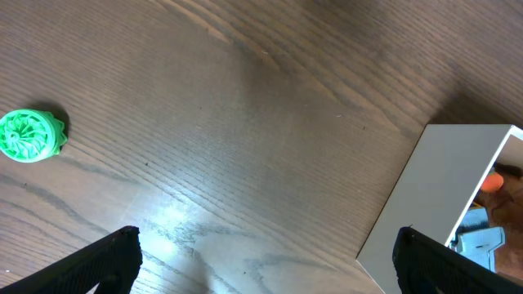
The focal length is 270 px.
- measured depth of the round green toy: 10.0 in
- L/R of the round green toy w.r.t. gripper: left
